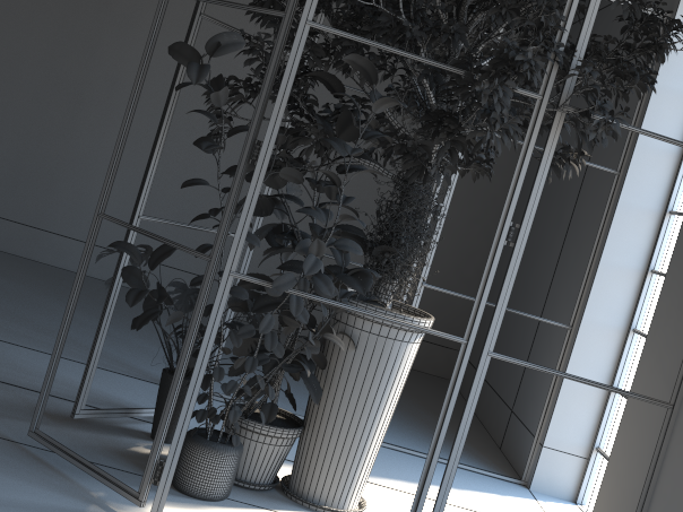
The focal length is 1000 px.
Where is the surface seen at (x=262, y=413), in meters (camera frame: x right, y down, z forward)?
(-0.38, 0.76, 4.94)

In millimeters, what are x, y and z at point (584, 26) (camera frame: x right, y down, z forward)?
(1057, -1000, 4279)

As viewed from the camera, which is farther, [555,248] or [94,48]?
[94,48]

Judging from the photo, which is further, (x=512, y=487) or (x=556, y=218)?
(x=556, y=218)

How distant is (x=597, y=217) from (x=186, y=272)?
4.60 metres

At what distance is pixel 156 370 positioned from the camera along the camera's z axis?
7.14 meters

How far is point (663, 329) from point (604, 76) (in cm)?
133

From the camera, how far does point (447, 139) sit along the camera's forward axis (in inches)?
182

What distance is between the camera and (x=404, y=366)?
5.20m

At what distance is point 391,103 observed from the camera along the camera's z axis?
4.12 meters

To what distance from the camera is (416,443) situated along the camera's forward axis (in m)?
7.24

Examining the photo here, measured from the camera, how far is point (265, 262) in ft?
33.4

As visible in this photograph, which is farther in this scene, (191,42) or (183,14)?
(183,14)

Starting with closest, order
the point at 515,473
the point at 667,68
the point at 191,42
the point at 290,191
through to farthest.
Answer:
the point at 191,42
the point at 290,191
the point at 667,68
the point at 515,473

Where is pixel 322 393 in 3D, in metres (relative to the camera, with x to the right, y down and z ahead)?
(-0.09, 0.71, 5.21)

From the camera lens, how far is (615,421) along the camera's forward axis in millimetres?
6661

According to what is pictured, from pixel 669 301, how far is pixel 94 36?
6889mm

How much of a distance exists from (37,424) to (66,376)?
1.46 m

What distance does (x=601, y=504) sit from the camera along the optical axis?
503 centimetres

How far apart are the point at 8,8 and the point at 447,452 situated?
612 centimetres

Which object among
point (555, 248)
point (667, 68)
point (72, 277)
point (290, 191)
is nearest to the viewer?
point (290, 191)

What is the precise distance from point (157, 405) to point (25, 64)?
18.1ft

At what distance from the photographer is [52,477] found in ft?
15.2
